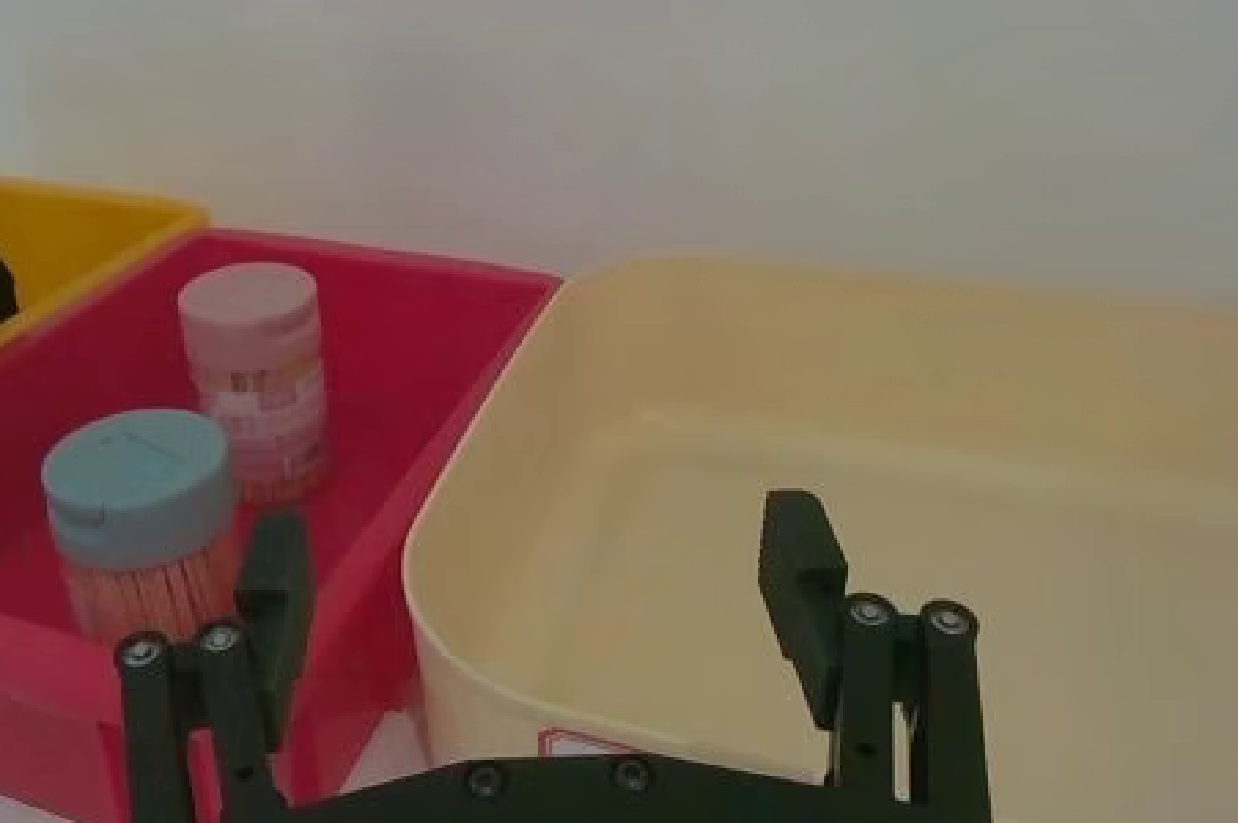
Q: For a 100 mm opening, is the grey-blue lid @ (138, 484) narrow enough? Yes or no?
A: yes
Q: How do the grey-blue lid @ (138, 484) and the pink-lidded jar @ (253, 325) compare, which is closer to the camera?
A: the grey-blue lid
